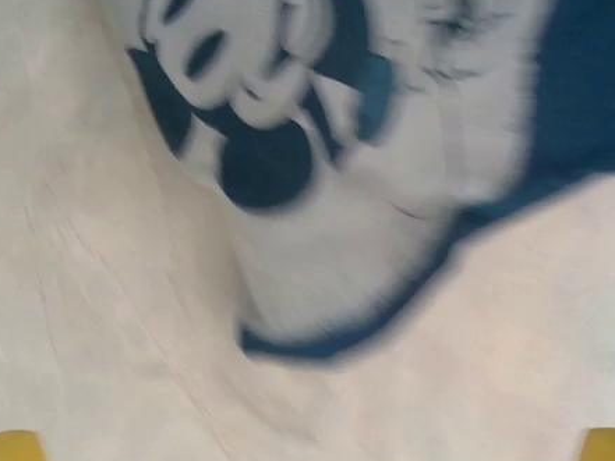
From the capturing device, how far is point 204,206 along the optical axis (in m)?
0.175

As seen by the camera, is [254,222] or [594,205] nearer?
[254,222]

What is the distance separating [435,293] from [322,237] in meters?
0.111

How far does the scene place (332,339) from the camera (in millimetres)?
165

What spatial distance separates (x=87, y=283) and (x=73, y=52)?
0.065 metres

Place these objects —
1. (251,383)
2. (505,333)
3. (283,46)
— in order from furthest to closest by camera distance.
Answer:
(505,333) > (251,383) > (283,46)

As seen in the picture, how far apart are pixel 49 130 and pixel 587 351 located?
0.314 metres

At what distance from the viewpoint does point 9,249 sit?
0.489 feet

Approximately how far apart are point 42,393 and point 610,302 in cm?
30.5

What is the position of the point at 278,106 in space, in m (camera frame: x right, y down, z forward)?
(-0.007, -0.029, 0.129)

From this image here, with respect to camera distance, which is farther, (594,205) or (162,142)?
(594,205)

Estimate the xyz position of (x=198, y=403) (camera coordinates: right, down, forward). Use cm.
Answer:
(-3.9, 6.3, 19.5)

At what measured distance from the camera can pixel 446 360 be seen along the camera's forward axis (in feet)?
0.852

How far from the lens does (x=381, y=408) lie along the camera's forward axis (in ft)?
0.808

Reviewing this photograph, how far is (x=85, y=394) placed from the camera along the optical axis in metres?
0.172

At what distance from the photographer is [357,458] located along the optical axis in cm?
24.8

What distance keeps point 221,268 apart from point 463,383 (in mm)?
153

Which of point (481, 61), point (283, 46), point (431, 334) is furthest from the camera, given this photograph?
point (431, 334)

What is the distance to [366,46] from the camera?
0.138m

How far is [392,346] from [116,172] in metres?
0.139

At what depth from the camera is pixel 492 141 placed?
0.197 m

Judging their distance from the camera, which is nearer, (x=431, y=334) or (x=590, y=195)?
(x=431, y=334)

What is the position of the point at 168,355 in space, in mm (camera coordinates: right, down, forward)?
(-47, 42, 183)
